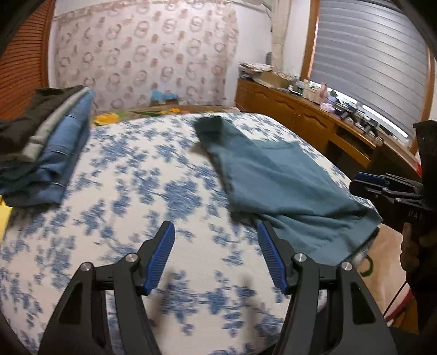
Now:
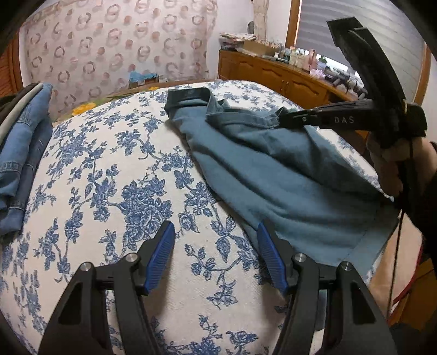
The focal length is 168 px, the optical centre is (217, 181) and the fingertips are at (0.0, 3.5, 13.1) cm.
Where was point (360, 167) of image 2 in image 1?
[347, 189]
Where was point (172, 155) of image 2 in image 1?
[202, 167]
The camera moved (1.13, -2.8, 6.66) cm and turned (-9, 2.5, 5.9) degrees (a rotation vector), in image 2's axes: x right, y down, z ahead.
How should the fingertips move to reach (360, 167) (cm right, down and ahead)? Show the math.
In image 1: (347, 189)
Lens distortion: too large to triangulate
Depth by eye ≈ 20.5 cm
Right of the camera ≈ 24.0 cm
Down from the camera ≈ -2.4 cm
From the fingertips = (right, down, depth) - fingertips = (24.0, -2.4, 20.5) - (0.0, 3.5, 13.1) = (24.0, -5.9, 7.4) cm
Between the fingers? no
